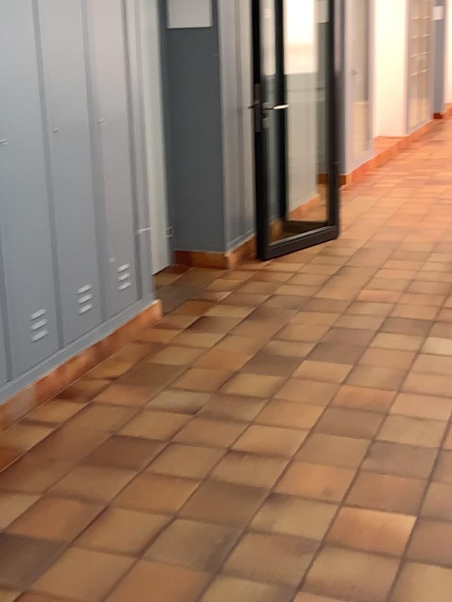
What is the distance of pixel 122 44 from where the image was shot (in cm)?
462

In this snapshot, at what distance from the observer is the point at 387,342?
4713 mm

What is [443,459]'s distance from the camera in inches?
137

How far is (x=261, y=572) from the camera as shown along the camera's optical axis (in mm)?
2820

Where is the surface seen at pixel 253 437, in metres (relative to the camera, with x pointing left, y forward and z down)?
(-0.11, 3.69, 0.54)

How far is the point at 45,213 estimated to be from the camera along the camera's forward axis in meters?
4.06

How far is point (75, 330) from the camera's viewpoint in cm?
441

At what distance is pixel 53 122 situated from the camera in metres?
4.05

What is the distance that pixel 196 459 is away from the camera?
3.52 m

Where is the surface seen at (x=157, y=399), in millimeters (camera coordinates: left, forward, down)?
(301, 4091, 428)

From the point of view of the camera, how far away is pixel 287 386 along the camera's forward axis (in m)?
4.21

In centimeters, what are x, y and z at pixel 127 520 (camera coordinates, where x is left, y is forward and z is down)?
(33, 311, 72)
